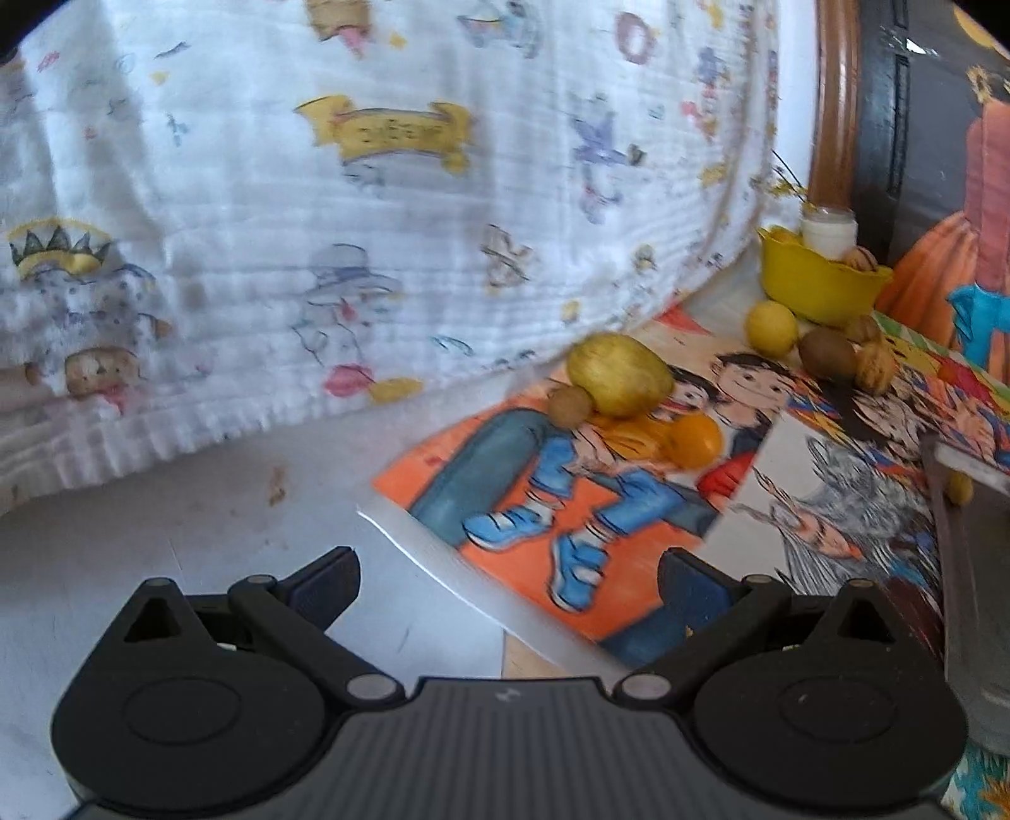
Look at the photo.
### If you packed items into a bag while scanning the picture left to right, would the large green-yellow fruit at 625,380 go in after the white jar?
no

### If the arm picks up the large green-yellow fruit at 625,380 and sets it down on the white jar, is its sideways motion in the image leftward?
no

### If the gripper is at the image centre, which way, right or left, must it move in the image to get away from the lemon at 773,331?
left

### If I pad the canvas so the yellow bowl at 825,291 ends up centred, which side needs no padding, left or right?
left

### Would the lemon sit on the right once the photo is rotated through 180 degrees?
no

